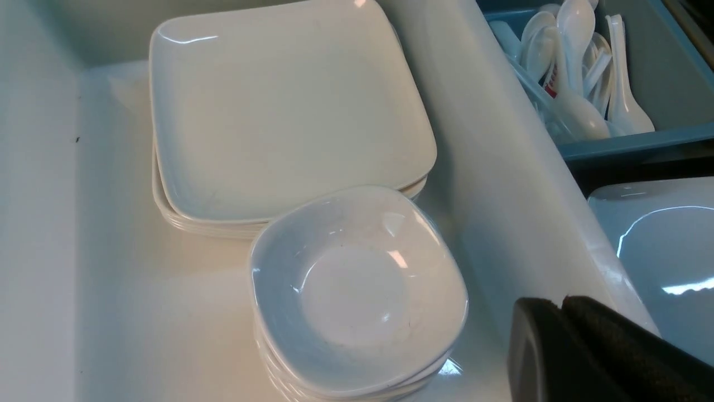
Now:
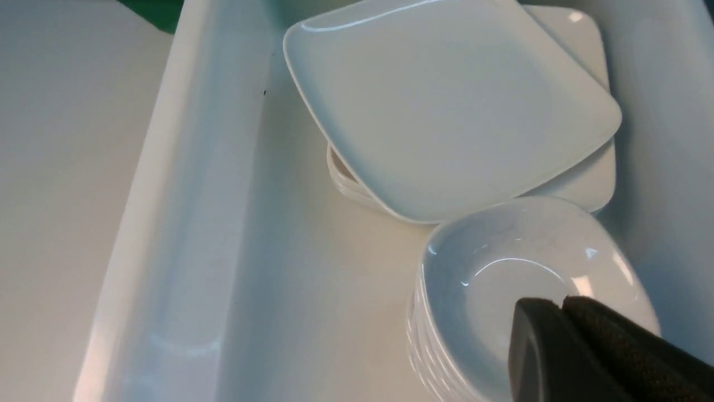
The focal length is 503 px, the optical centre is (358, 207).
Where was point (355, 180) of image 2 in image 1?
[183, 214]
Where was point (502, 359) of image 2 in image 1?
[345, 352]
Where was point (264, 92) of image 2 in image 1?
[77, 144]
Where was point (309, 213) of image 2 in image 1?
[148, 257]
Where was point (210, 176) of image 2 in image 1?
[16, 245]
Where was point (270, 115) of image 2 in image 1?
[88, 166]
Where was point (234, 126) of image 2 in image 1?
[41, 186]
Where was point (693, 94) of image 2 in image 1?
[469, 72]
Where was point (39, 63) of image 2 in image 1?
out of view
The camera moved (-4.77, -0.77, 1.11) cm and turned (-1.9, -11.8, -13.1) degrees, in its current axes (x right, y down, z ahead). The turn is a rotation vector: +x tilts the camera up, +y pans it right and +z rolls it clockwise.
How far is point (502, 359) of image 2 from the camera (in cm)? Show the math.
Match in image 1: (345, 352)
Lens distortion: small
Corrected for the turn = (345, 352) rotated by (1.9, 11.8, 13.1) degrees = (417, 341)
Parallax in x = 417 - 502 = -85 px
Pixels from centre = 417 - 358 = 59 px
Depth = (focal length * move right - pixels from centre * move ahead) / parallax = (503 * (-4.77) - 59 * 1.11) / (-85) = (-2399.31 - 65.49) / (-85) = -2464.8 / (-85) = 29.0 cm
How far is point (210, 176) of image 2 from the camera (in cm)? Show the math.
Match in image 1: (16, 245)
Lens distortion: small
Corrected for the turn = (16, 245) rotated by (1.9, 11.8, 13.1) degrees = (152, 166)
Parallax in x = 152 - 210 = -58 px
Pixels from centre = 152 - 358 = -206 px
Depth = (focal length * move right - pixels from centre * move ahead) / parallax = (503 * (-4.77) - (-206) * 1.11) / (-58) = (-2399.31 - (-228.66)) / (-58) = -2170.65 / (-58) = 37.4 cm
